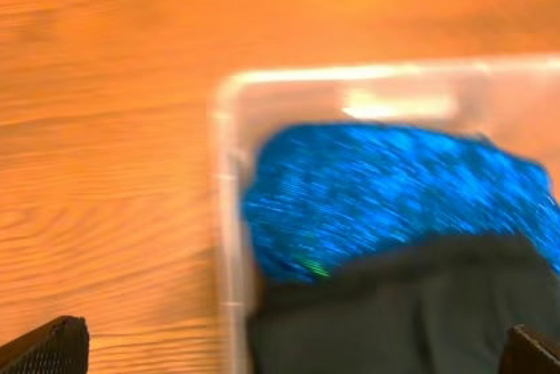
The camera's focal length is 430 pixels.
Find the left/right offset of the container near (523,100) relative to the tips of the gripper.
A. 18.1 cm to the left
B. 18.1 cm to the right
B
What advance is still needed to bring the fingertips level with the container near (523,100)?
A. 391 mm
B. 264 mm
B
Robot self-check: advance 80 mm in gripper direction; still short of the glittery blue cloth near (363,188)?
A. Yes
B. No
A
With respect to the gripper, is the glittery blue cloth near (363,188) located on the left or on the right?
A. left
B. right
B
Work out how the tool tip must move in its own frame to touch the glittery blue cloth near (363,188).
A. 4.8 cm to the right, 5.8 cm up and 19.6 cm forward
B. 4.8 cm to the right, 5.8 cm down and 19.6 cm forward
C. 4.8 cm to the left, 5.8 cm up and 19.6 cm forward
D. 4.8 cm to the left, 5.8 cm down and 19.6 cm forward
B
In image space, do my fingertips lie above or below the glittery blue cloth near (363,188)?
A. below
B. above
A
